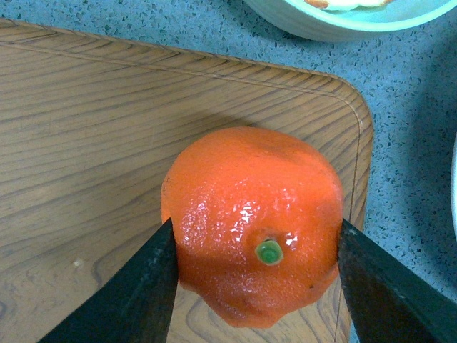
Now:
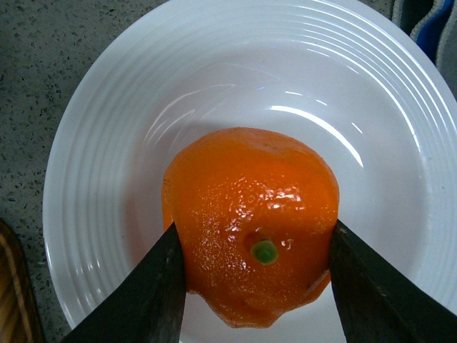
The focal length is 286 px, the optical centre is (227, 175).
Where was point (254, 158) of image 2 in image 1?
moved
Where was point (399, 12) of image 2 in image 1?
out of view
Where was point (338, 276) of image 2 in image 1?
on the gripper
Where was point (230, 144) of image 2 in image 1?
moved
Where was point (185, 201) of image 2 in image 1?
moved
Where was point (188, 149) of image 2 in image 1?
moved
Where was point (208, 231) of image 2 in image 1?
moved
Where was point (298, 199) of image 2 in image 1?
moved
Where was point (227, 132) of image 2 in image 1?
moved
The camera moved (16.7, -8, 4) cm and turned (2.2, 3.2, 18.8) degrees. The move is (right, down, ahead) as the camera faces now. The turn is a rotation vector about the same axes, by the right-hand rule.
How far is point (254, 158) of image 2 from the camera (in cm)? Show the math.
Same point in image 1: it moved, so can't triangulate
Depth ≈ 8.8 cm
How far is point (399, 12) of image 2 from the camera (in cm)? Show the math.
Same point in image 1: out of view, so can't triangulate
Depth ≈ 19.3 cm
